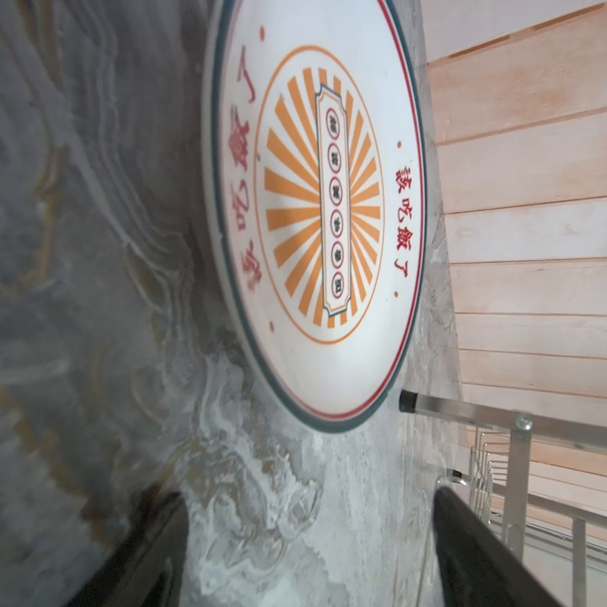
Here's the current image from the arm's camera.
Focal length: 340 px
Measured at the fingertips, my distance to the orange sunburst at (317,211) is 10.0 cm.
